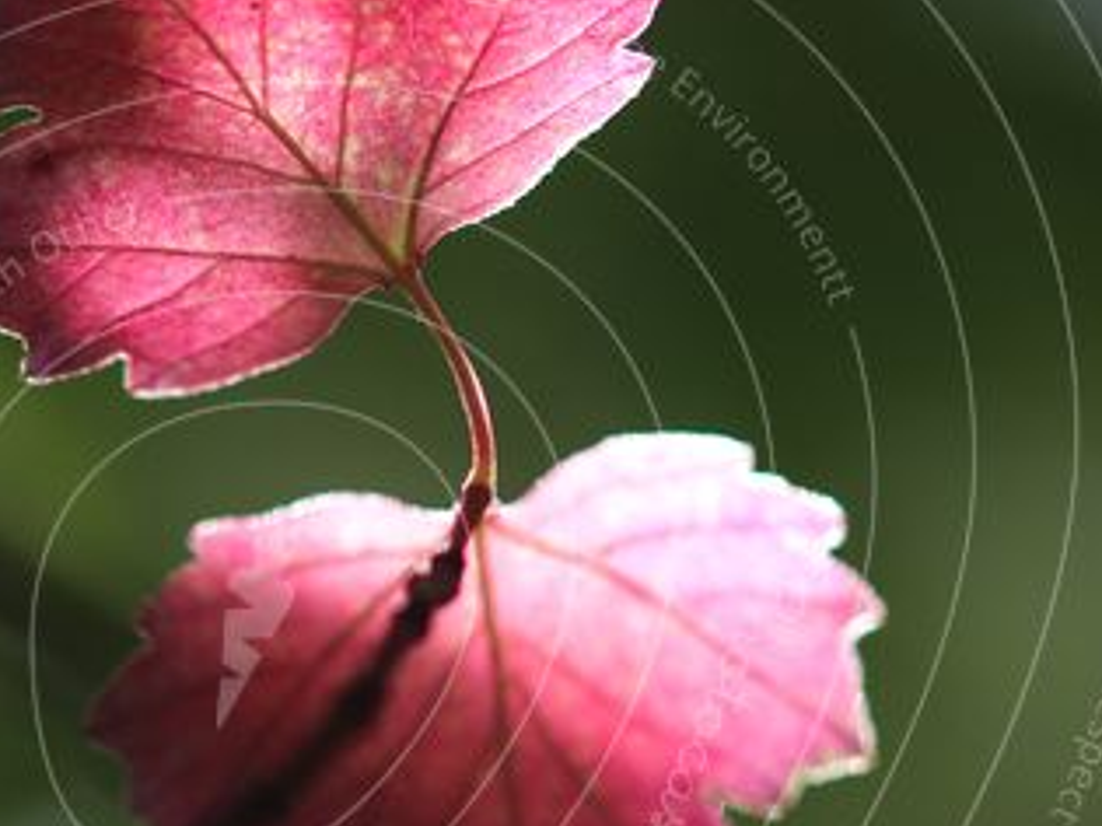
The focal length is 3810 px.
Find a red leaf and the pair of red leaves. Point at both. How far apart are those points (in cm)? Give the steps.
Red leaf: pixel (512, 722), depth ~ 25.4 cm
Pair of red leaves: pixel (236, 260), depth ~ 24.8 cm
Difference in the image plane ~ 3.5 cm
Depth difference = 25.4 - 24.8 = 0.6 cm
Distance = sqrt(difference in the image plane**2 + depth difference**2) = sqrt(3.5**2 + 0.6**2) = 3.6 cm
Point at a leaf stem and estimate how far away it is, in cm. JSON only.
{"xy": [470, 397], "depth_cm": 24.1}
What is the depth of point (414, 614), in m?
0.248
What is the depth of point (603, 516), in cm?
25.2
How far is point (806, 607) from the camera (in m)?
0.253
